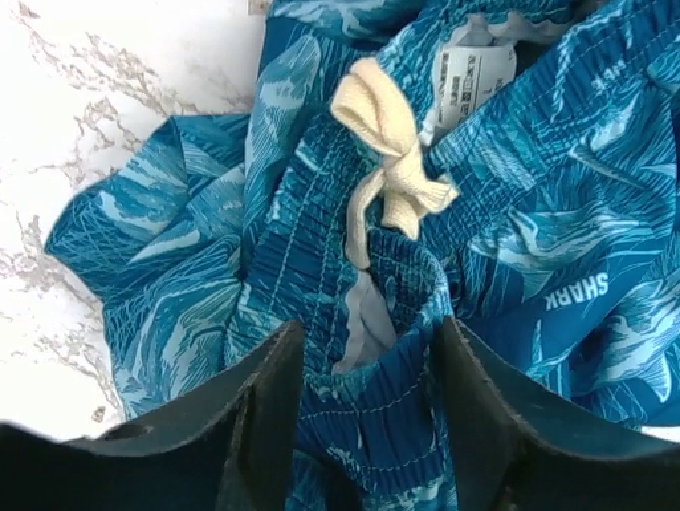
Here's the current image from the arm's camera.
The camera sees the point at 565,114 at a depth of 198 mm.
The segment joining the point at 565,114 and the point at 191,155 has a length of 145 mm.
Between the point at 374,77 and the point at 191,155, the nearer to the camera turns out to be the point at 374,77.
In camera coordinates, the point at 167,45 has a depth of 225 mm.
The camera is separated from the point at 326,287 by 191 mm.
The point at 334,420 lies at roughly 154 mm from the camera.
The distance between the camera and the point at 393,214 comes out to 202 mm.
